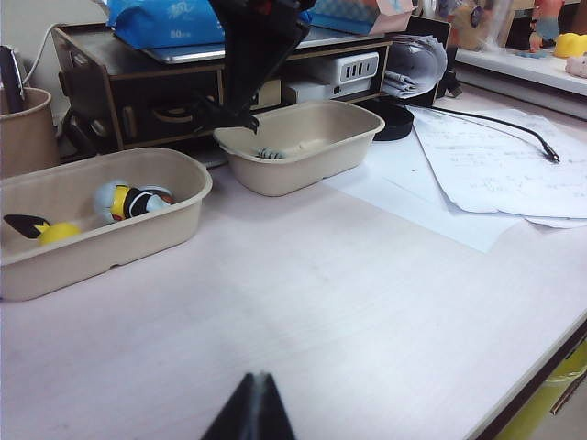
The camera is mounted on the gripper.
Q1. how far is the box @ 56,194 off the gripper centerline, left or right?
A) left by 20.0 cm
B) right by 20.0 cm
A1. A

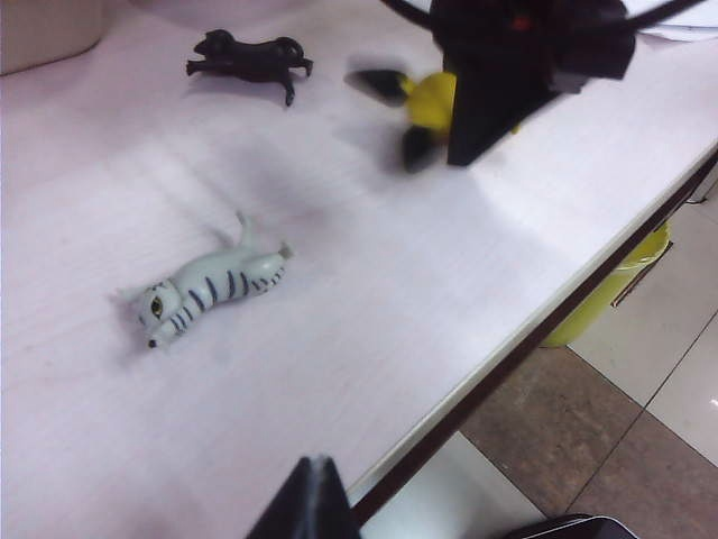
Q2. how far is the striped tiger doll off the gripper centerline, left or right?
A) left by 3.8 cm
B) right by 3.8 cm
A2. A

